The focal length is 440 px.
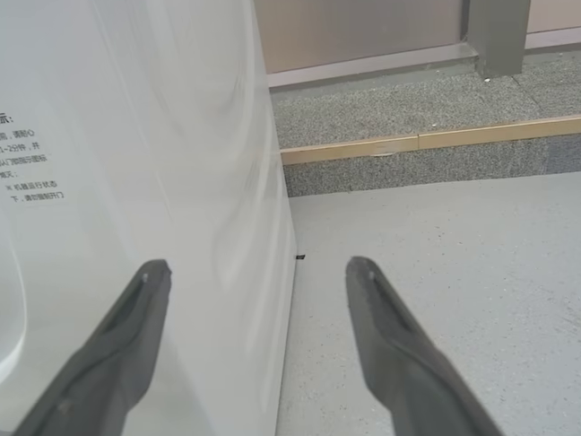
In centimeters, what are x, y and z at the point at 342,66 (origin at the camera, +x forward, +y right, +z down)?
(110.5, 12.8, -37.9)

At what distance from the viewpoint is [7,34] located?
16.8cm

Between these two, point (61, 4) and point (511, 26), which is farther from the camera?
point (511, 26)

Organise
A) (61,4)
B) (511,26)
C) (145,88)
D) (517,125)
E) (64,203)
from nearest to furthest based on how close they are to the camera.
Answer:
1. (61,4)
2. (64,203)
3. (145,88)
4. (517,125)
5. (511,26)

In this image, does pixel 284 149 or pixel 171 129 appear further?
pixel 284 149

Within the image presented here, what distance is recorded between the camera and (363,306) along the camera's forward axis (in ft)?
0.317

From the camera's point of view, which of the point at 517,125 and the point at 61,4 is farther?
the point at 517,125

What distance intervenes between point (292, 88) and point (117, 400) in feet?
3.672

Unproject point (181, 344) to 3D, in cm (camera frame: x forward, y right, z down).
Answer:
(28.9, -7.2, 8.4)

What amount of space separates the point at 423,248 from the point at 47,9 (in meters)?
0.718

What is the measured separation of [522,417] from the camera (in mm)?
539

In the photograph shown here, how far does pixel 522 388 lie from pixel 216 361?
1.374 ft

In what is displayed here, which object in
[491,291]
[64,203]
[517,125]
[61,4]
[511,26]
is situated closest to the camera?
[61,4]

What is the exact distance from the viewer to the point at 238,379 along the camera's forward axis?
41.1 centimetres

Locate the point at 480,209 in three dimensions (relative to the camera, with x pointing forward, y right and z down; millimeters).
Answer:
(854, 355, -16)

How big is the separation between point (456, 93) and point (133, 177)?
925 mm

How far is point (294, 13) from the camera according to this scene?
106.0cm

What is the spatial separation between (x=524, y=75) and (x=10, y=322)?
1.092 meters

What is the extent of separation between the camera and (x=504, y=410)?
1.795 feet

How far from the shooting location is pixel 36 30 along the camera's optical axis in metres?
0.171

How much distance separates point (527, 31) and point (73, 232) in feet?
3.890

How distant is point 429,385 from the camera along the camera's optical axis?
3.05 inches

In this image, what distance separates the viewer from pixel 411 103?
100.1 centimetres
